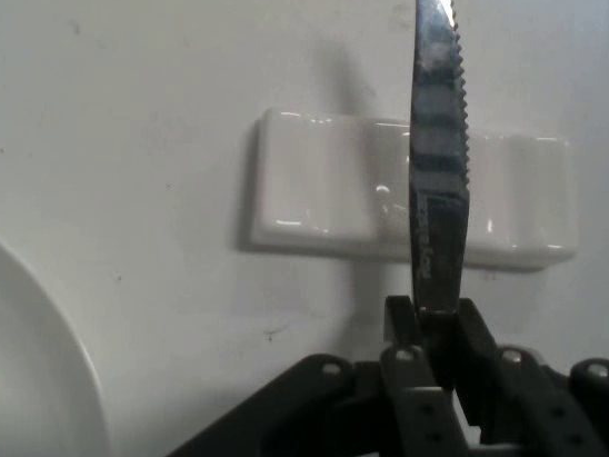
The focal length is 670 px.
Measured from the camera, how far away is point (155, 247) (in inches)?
8.54

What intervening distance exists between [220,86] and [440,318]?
0.11 m

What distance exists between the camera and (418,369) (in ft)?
0.44

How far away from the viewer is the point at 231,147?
8.86 inches

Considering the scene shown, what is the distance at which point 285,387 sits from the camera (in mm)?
130

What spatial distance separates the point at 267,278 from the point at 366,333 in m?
0.04

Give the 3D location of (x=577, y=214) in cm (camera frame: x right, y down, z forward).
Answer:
(9.6, -0.5, 23.8)

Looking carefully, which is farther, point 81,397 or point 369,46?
point 369,46

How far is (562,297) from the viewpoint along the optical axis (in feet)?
0.76

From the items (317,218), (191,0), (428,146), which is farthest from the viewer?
(191,0)

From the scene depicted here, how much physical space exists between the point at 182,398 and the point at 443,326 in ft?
0.29

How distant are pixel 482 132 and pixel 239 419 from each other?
0.467 feet

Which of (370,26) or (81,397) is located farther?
(370,26)

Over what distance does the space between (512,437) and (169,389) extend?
11.9 centimetres

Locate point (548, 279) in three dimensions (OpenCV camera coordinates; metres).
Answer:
(0.084, 0.018, 0.233)

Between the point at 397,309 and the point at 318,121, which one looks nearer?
the point at 397,309

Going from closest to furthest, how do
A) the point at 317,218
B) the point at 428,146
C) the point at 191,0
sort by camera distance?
the point at 428,146 < the point at 317,218 < the point at 191,0

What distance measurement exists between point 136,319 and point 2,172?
6.3 cm

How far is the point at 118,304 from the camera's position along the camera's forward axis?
0.699ft

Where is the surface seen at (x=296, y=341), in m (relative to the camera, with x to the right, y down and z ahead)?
(-0.003, 0.037, 0.218)

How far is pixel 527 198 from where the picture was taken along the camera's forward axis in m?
0.22

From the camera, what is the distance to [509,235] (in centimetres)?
21.5

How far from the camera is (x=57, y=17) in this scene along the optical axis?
0.22 metres
